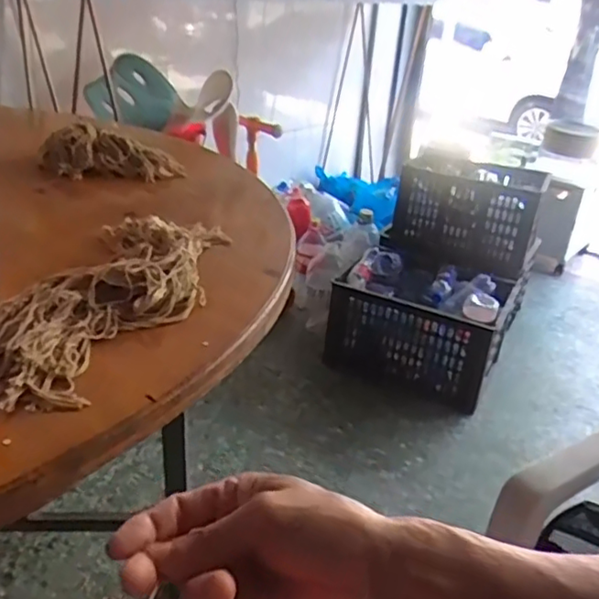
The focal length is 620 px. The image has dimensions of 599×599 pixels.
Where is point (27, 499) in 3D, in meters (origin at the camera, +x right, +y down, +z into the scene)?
(-0.185, 0.136, 0.423)

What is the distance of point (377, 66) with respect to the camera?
246.3cm

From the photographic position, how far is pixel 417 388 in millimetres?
1835

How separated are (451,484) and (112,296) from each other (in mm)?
1178

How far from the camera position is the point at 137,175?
986 millimetres

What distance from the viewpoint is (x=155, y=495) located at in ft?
4.538

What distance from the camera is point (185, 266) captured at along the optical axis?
2.221 feet

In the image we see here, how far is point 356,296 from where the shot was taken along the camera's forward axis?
5.835 ft

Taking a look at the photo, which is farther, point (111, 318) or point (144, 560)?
point (111, 318)

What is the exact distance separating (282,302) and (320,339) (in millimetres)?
1218

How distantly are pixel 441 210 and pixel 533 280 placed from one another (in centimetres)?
73.5

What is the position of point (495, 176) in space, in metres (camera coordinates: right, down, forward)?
(0.604, -0.379, 1.912)

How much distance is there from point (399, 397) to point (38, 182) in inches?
49.15

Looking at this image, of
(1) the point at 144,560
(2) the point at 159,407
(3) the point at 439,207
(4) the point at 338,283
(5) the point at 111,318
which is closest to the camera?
(1) the point at 144,560

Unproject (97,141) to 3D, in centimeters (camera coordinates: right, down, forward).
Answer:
(-32.6, -25.5, 100.4)

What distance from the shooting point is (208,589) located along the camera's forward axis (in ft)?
0.960

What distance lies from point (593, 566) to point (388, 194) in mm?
2153

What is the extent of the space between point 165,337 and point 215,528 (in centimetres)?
30.8

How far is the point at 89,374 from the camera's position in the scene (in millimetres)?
533

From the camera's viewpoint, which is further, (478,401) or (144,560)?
(478,401)

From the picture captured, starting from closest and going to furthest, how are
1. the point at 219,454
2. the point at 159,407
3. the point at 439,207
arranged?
the point at 159,407
the point at 219,454
the point at 439,207

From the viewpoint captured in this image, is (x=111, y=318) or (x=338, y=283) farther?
(x=338, y=283)

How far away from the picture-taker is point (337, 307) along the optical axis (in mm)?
1797
